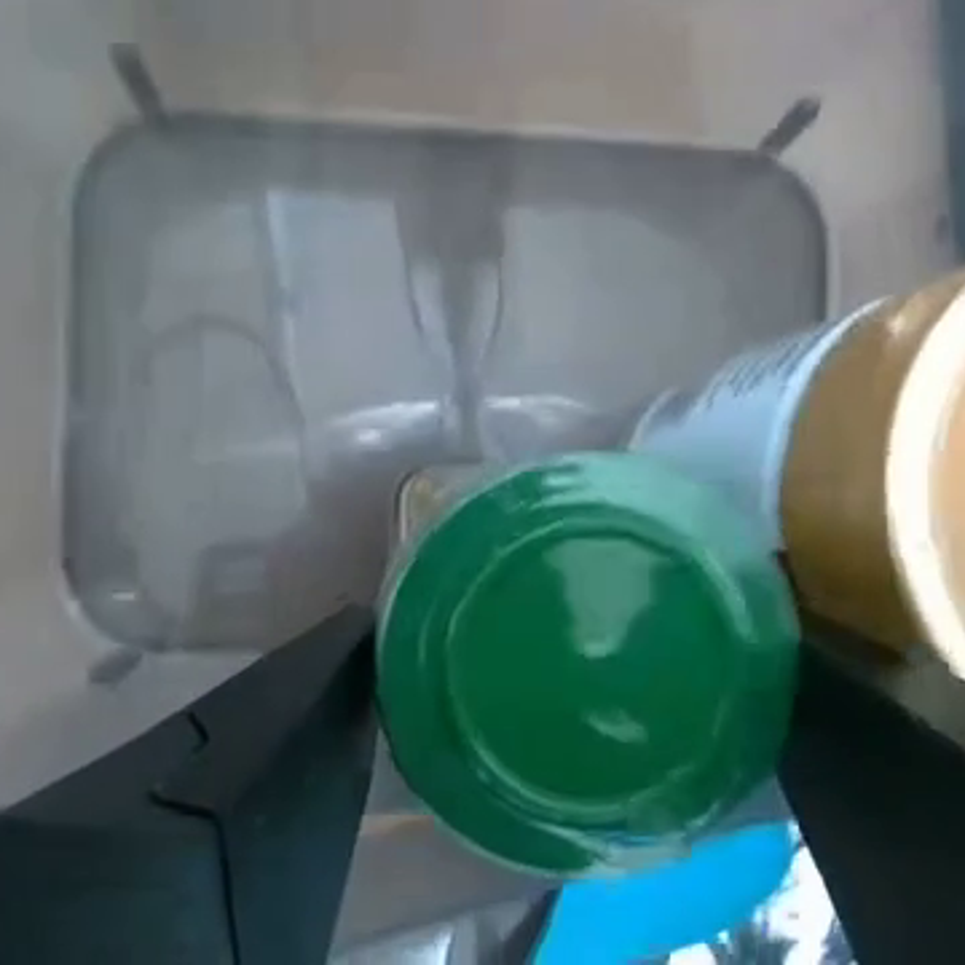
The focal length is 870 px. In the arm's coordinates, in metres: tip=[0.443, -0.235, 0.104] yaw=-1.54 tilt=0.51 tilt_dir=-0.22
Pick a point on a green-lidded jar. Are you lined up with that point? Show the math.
Green-lidded jar: pixel (588, 660)
Spot straight below the gripper: (565, 634)
Error right in the picture ≈ -0.003 m
Error up in the picture ≈ -0.001 m
Picture right, in the arm's axes = (cos(yaw), sin(yaw)) = (cos(-1.54), sin(-1.54)) = (0.031, -1.000)
Picture up, in the arm's axes = (-sin(yaw), cos(yaw)) = (1.000, 0.031)
Move = error right × picture right + error up × picture up = -0.003 × (0.031, -1.000) + (-0.001) × (1.000, 0.031) = (-0.001, 0.003) m
Goal = tip + move = (0.443, -0.235) + (-0.001, 0.003) = (0.442, -0.232) m
Length of the move = √((-0.001)² + 0.003²) = 0.003 m
Lined up (within 0.02 m)? 0.003 < 0.02, so yes
